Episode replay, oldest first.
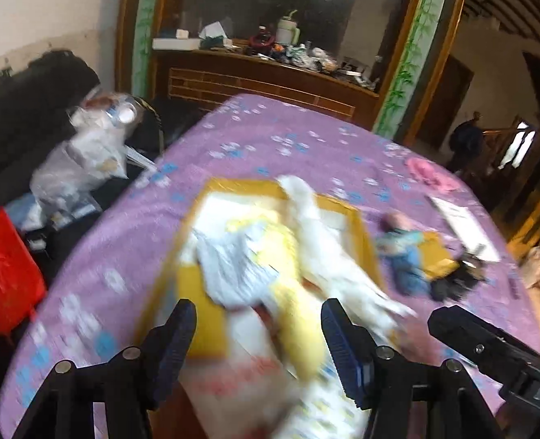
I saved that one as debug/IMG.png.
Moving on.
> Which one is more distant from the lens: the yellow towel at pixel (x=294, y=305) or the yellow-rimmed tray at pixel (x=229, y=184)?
The yellow-rimmed tray.
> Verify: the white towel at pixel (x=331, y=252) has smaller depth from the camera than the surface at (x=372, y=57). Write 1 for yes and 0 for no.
1
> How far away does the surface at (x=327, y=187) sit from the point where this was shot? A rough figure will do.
394 mm.
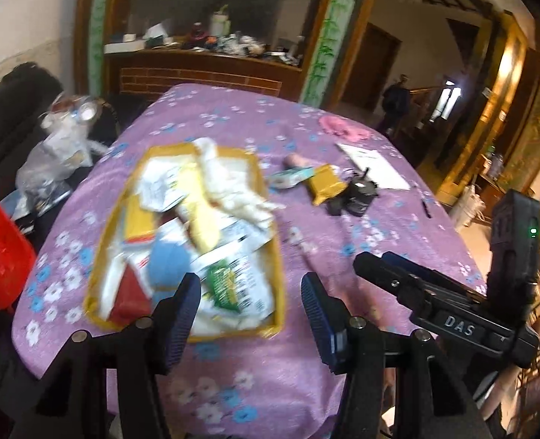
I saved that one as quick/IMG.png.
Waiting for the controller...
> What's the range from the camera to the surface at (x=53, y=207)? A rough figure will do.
539 mm.
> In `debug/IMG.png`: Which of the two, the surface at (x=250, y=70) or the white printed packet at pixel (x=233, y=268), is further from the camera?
The surface at (x=250, y=70).
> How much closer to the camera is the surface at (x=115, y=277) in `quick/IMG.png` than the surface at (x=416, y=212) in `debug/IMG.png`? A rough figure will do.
229 mm.
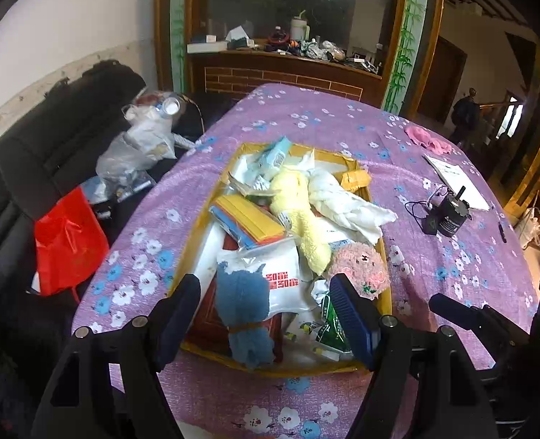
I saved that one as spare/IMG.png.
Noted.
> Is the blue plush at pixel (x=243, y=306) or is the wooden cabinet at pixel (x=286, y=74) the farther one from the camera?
The wooden cabinet.
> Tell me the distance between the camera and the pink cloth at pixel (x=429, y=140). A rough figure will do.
516 mm.
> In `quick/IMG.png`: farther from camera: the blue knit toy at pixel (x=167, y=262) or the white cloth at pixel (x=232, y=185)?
The white cloth.
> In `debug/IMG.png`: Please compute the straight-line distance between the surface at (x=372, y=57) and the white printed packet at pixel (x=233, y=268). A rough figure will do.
1409 mm.
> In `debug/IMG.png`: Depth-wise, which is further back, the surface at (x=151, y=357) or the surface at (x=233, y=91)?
The surface at (x=233, y=91).
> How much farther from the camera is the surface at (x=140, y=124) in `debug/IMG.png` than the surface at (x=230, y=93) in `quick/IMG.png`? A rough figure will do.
261 mm.
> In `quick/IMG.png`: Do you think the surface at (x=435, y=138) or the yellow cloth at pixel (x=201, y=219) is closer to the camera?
The yellow cloth at pixel (x=201, y=219).
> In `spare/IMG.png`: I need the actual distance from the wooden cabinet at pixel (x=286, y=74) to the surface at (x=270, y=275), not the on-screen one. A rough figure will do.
1209 mm.
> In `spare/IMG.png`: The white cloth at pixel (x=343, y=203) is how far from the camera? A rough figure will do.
228 mm.
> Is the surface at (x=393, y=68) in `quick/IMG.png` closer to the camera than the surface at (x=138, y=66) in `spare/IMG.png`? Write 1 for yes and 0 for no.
0
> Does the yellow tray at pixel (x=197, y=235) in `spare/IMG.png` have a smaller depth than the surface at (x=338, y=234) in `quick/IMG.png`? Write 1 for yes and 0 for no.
1
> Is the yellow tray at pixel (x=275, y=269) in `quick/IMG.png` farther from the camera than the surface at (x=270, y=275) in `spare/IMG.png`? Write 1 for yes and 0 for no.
1
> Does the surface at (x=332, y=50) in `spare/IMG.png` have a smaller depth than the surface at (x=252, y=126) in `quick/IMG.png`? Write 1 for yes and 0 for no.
0
